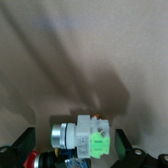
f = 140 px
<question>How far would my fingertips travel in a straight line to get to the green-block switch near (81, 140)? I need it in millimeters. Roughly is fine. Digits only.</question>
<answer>29</answer>
